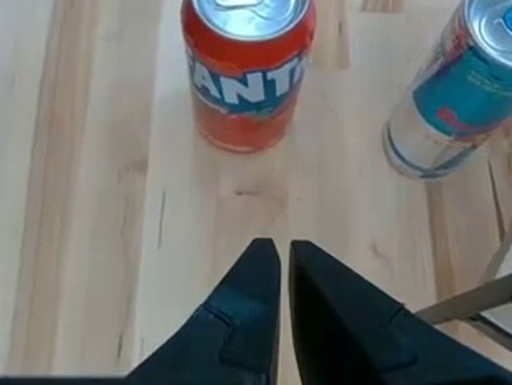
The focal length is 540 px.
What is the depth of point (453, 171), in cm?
33.9
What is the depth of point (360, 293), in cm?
8.0
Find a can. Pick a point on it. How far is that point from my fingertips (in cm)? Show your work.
Where the fingertips would meet: at (294, 267), depth: about 10.9 cm
Can: at (248, 9), depth: about 24.3 cm
Forward = object depth - fingertip depth = 24.3 - 10.9 = 13.4 cm
Right of the fingertips: about -0.8 cm
Down from the fingertips: about -9.4 cm
Total distance = sqrt(forward^2 + right^2 + down^2) = sqrt(13.4^2 + (-0.8)^2 + (-9.4)^2) = 16.4 cm
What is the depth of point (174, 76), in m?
0.37
